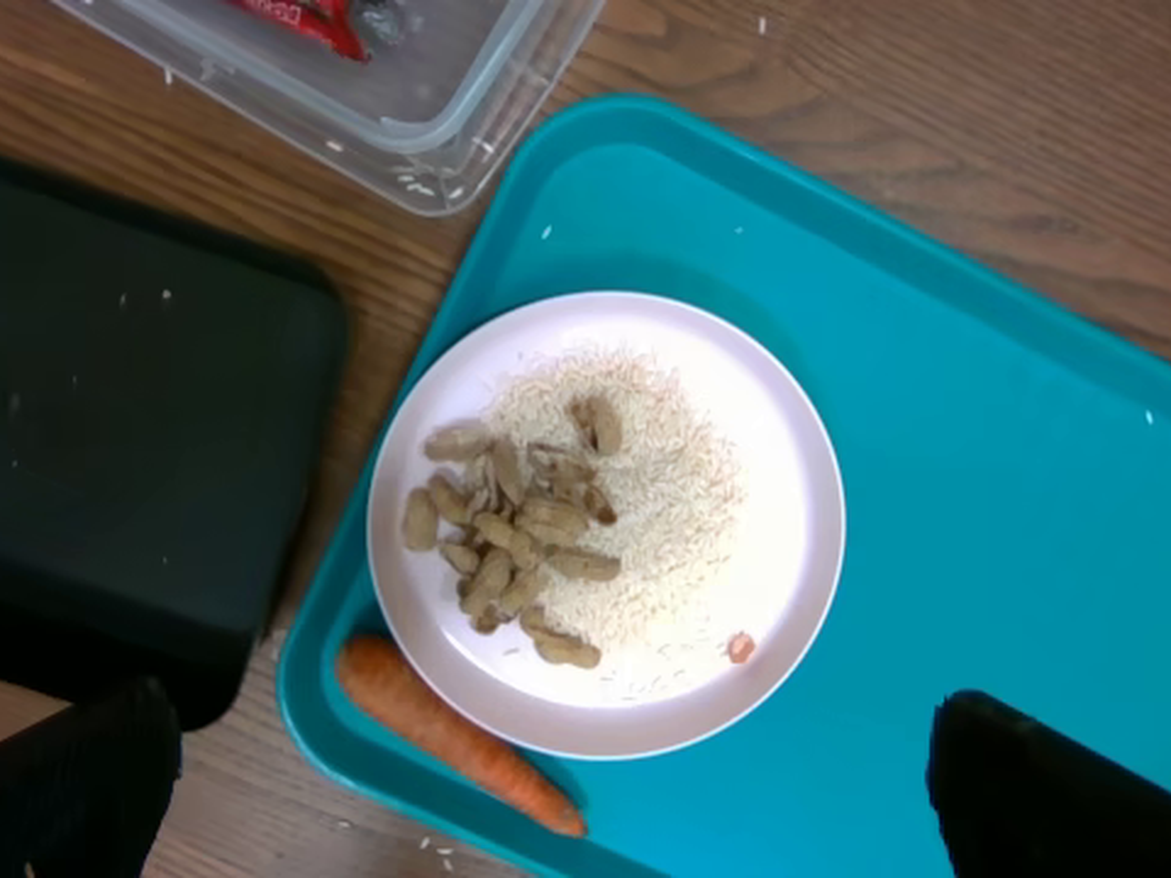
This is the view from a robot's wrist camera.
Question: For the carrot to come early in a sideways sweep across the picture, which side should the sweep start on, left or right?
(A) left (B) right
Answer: (A)

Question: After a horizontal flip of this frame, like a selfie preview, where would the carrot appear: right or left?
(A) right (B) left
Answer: (A)

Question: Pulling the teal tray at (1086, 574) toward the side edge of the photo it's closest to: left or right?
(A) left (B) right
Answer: (B)

